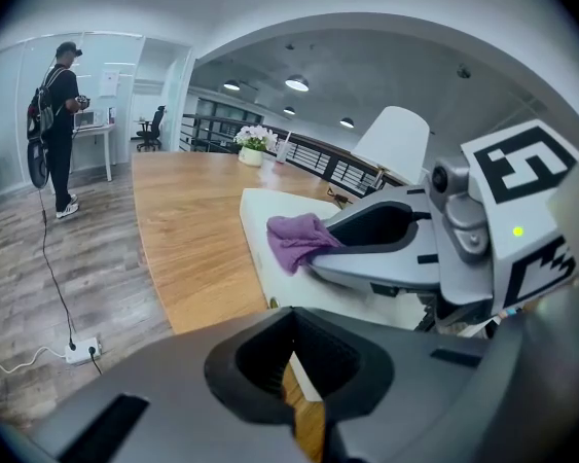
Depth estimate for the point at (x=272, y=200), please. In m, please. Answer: 0.283 m
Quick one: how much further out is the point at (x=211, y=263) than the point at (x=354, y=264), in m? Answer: 0.086 m
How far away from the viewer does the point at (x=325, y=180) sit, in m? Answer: 0.977 m
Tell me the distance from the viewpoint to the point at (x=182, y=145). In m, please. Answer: 2.729 m
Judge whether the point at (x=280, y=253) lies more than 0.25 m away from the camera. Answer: no
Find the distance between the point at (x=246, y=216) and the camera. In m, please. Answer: 0.256 m
